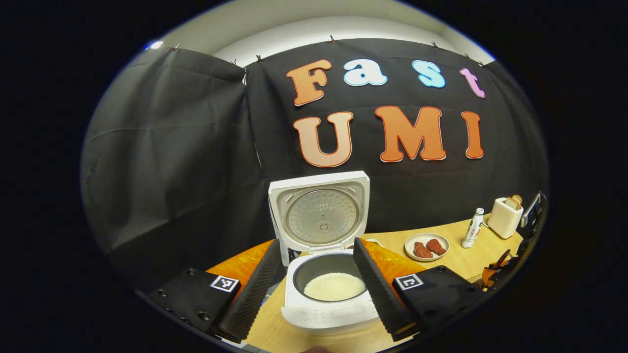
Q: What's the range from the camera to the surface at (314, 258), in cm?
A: 39.8
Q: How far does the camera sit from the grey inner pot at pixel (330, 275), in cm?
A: 41.0
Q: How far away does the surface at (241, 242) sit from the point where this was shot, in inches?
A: 28.8
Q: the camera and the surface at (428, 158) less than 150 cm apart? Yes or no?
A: Yes.
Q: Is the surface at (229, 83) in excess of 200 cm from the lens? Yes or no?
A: No.
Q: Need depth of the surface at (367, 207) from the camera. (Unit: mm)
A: 379
